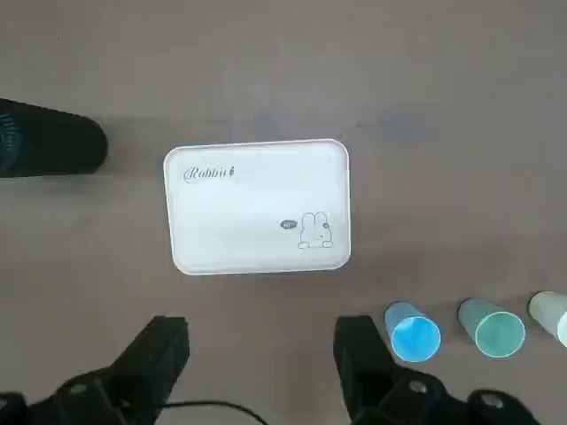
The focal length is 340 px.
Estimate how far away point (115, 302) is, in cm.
62.0
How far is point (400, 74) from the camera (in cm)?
54.9
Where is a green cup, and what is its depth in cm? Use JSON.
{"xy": [493, 328], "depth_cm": 56.0}
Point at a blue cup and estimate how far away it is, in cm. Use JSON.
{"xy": [414, 335], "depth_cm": 54.7}
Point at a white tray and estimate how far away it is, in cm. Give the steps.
Pixel: (258, 206)
Edge pixels: (168, 212), (349, 203)
Size in the image = sqrt((349 - 168)^2 + (212 - 203)^2) = 181 px
Real size: about 31.1 cm
Distance from the camera = focal length * real size / size in the image = 340 * 31.1 / 181 = 58.4 cm
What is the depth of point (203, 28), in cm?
54.3
